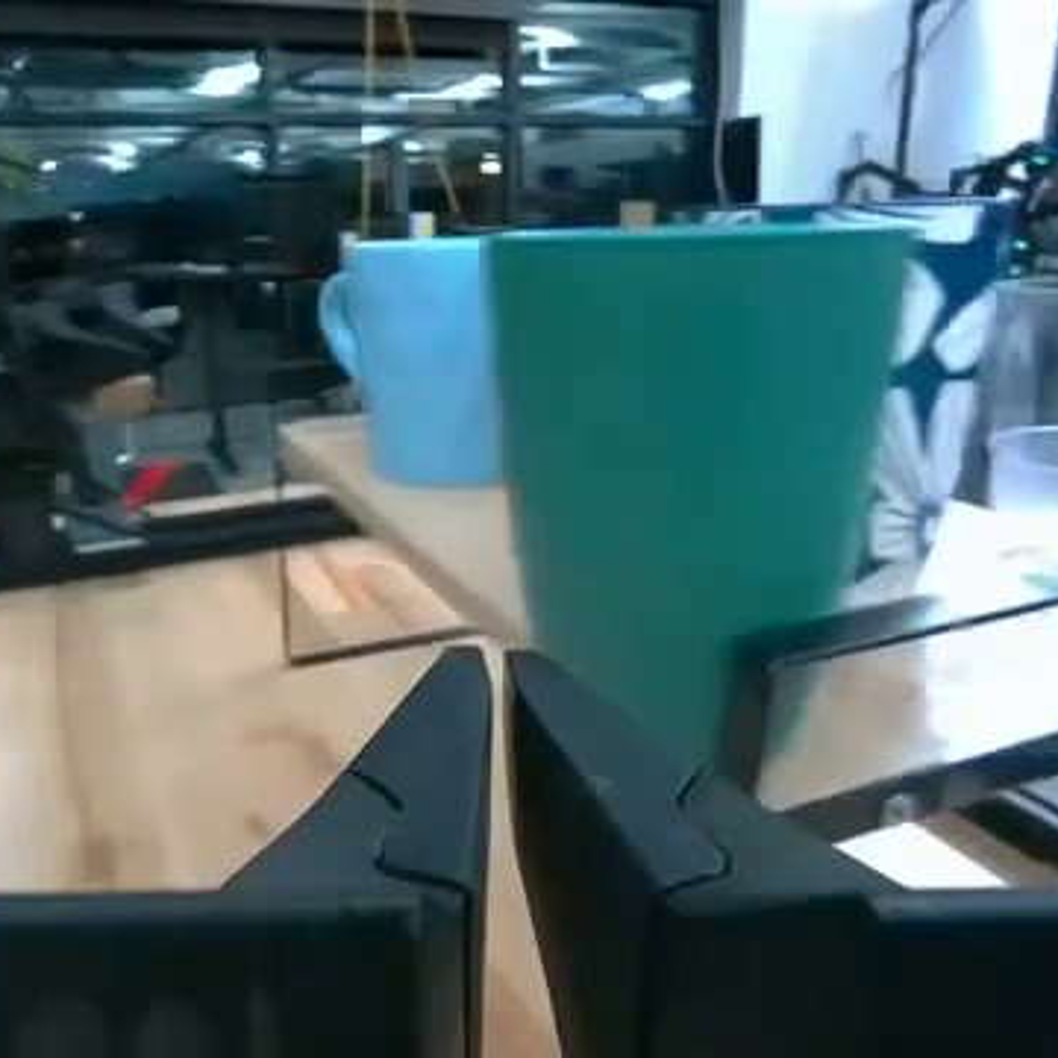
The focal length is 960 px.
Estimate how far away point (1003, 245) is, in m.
0.240
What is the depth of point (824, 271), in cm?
15.0
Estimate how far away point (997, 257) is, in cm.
23.9
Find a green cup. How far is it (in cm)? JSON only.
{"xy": [697, 339], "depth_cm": 15.2}
